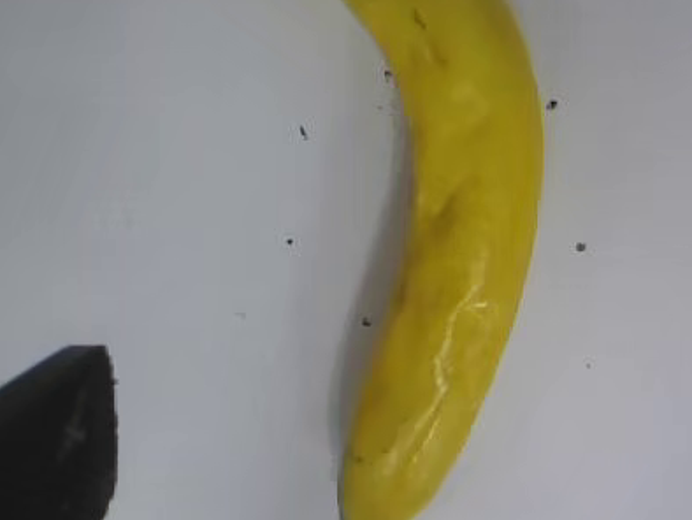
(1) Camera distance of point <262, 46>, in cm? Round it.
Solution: Roughly 25 cm.
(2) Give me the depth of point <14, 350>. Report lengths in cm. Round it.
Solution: 28 cm, roughly.
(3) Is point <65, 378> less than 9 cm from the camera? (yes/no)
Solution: no
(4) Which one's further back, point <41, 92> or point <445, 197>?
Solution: My answer is point <41, 92>.
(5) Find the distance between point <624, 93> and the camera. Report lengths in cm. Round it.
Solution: It's roughly 25 cm from the lens.
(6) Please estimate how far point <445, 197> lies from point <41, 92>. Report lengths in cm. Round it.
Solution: I'd say 12 cm.
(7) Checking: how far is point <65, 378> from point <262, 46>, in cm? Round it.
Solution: approx 16 cm
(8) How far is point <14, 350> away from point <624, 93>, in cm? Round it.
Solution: ~19 cm
